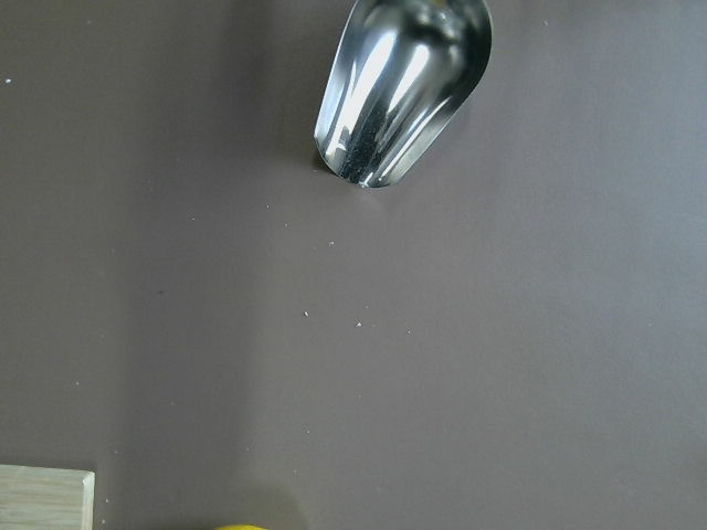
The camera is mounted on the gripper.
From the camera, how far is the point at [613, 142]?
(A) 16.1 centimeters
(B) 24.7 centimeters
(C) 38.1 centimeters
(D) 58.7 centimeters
C
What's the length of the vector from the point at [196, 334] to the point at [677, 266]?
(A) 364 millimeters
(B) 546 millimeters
A
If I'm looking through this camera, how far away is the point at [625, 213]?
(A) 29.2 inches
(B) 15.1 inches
B
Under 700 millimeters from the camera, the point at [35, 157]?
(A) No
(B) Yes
B
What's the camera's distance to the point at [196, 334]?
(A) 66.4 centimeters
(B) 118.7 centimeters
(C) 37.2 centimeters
C
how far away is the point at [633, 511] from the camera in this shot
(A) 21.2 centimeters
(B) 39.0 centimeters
B
